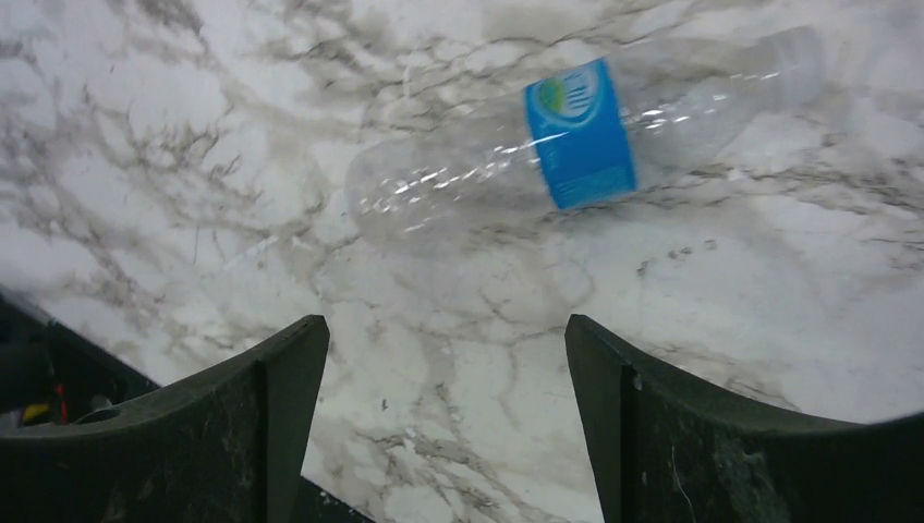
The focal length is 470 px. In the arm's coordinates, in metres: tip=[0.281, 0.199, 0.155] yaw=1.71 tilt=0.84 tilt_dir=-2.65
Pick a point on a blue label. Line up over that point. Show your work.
Blue label: pixel (572, 106)
Going straight down, the gripper lands at: (537, 271)
Error right in the image ≈ 0.028 m
Error up in the image ≈ 0.080 m
Image right, in the arm's axes = (cos(yaw), sin(yaw)) = (cos(1.71), sin(1.71)) = (-0.139, 0.990)
Image up, in the arm's axes = (-sin(yaw), cos(yaw)) = (-0.990, -0.139)
Move = error right × image right + error up × image up = 0.028 × (-0.139, 0.990) + 0.080 × (-0.990, -0.139) = (-0.083, 0.017) m
Target = tip + move = (0.281, 0.199) + (-0.083, 0.017) = (0.198, 0.216) m
Length of the move = √((-0.083)² + 0.017²) = 0.085 m
Lined up already (within 0.02 m)? 0.085 ≥ 0.02, so no
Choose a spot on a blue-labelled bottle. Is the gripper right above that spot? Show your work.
Blue-labelled bottle: pixel (610, 128)
Going straight down, the gripper lands at: (537, 271)
Error right in the image ≈ 0.044 m
Error up in the image ≈ 0.070 m
Image right, in the arm's axes = (cos(yaw), sin(yaw)) = (cos(1.71), sin(1.71)) = (-0.139, 0.990)
Image up, in the arm's axes = (-sin(yaw), cos(yaw)) = (-0.990, -0.139)
Move = error right × image right + error up × image up = 0.044 × (-0.139, 0.990) + 0.070 × (-0.990, -0.139) = (-0.075, 0.034) m
Target = tip + move = (0.281, 0.199) + (-0.075, 0.034) = (0.206, 0.233) m
Length of the move = √((-0.075)² + 0.034²) = 0.082 m
Lined up (within 0.02 m)? 0.082 ≥ 0.02, so no
